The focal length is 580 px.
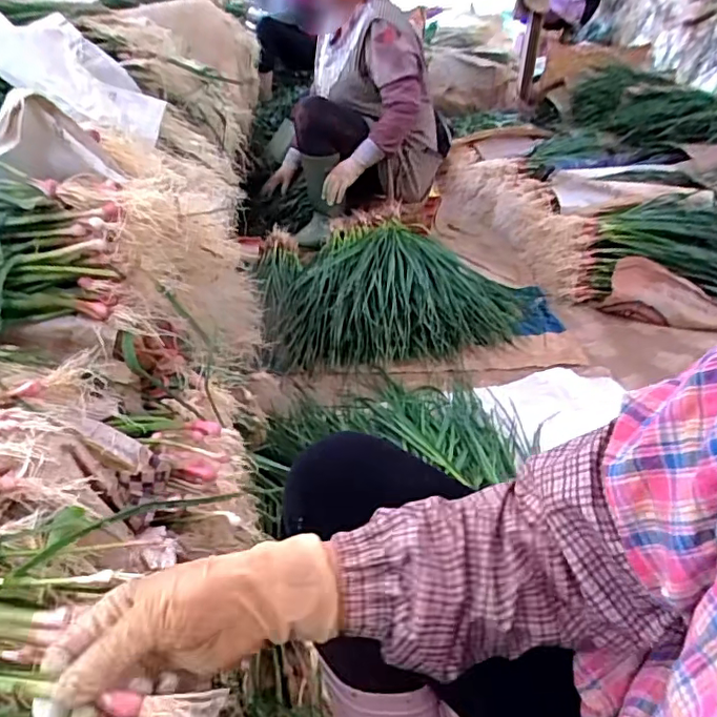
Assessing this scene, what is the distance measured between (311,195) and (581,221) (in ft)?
2.859

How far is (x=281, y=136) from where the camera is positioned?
6.544 feet

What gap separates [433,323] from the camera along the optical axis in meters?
1.356

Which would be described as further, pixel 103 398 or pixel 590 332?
pixel 590 332

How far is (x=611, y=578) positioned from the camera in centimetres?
36.4

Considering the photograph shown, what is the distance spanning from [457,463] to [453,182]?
1.475 meters

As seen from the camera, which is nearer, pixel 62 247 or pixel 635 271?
pixel 62 247

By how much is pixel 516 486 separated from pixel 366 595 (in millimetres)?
134

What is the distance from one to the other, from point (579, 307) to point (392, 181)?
0.668m

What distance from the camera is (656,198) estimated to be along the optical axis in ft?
5.747

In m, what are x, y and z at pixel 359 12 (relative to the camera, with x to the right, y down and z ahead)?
(0.001, -0.894, 1.508)

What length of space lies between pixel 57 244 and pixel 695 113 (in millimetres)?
2389

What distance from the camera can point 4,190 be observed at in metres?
0.602

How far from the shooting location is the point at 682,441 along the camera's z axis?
294mm

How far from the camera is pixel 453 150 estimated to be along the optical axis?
2237 millimetres

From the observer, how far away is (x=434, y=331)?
137.0 centimetres

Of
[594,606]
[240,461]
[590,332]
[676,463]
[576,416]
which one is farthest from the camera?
[590,332]

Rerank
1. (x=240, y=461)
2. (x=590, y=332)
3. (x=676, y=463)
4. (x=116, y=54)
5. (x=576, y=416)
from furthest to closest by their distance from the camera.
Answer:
(x=590, y=332)
(x=576, y=416)
(x=116, y=54)
(x=240, y=461)
(x=676, y=463)

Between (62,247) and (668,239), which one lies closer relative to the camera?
(62,247)

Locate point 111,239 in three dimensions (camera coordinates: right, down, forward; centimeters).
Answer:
(-25.9, -12.6, 61.5)

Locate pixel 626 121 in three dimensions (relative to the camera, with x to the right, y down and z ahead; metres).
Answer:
(1.036, -0.918, 2.264)

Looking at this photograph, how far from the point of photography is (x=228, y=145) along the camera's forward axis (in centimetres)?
112.0

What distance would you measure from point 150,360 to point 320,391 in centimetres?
65.5
